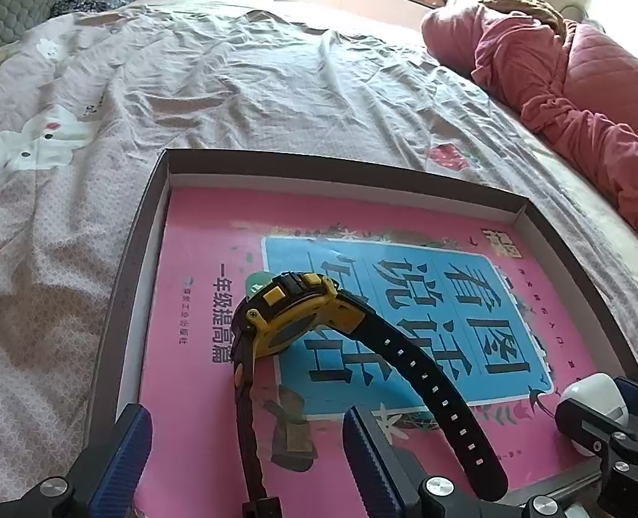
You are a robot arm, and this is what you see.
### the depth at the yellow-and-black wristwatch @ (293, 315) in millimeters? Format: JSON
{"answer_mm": 139}

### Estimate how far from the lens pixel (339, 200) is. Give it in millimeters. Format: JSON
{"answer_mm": 269}

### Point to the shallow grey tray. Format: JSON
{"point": [133, 285]}

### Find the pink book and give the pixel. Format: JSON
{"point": [195, 383]}

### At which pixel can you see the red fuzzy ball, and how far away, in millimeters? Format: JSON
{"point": null, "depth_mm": null}

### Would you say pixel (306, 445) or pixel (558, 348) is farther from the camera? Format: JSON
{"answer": "pixel (558, 348)"}

